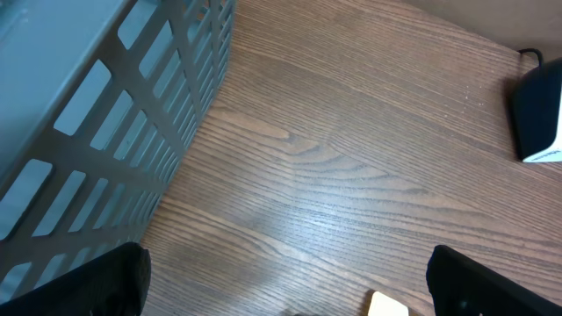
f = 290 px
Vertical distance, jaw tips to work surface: 228 mm.
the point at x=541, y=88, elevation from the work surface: 54 mm.
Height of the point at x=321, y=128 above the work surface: 0 mm.
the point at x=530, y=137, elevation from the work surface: 26 mm.
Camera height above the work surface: 328 mm.
